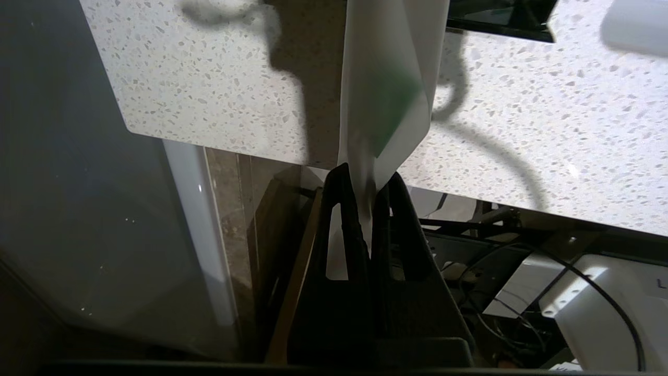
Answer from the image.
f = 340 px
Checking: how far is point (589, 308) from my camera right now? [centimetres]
41.9cm.
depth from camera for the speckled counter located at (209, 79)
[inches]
9.8in.
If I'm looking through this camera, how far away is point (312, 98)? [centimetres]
24.5cm.
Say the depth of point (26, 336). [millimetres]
1106mm.
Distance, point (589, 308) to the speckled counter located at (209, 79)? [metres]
0.501m.
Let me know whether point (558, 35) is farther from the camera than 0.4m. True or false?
False.
